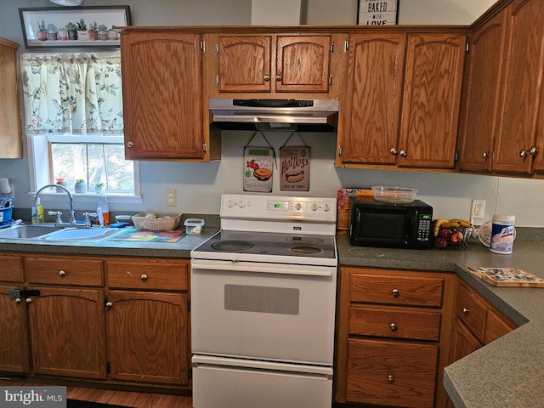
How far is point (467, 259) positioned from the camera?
1.80 meters

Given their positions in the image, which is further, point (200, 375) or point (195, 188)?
point (195, 188)

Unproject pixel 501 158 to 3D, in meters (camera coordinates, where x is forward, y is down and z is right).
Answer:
(1.63, -0.22, 1.09)

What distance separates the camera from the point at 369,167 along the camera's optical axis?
2.10 m

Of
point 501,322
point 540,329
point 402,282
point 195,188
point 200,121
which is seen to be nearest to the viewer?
point 540,329

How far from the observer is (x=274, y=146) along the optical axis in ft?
7.99

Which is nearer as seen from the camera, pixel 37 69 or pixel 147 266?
pixel 147 266

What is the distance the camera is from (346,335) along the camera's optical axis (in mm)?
1868

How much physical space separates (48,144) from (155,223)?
1.17 meters

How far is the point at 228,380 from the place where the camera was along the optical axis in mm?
1887

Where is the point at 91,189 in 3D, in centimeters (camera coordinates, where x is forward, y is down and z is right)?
(269, -11, -141)

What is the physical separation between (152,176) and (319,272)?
1.48 m

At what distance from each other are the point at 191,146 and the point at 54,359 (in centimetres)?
152

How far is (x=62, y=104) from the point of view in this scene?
8.13ft

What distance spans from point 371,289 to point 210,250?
0.88 meters

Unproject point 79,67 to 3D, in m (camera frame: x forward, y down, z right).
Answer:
(2.43, -0.96, -1.35)

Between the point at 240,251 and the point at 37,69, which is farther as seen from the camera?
the point at 37,69

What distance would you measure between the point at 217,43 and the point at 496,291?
192 centimetres

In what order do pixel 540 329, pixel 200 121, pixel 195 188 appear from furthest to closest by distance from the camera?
1. pixel 195 188
2. pixel 200 121
3. pixel 540 329

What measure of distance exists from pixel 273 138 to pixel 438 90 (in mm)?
1062

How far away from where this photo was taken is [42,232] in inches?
96.9

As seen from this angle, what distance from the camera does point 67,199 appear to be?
2648 millimetres

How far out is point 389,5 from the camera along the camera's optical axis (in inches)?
86.6
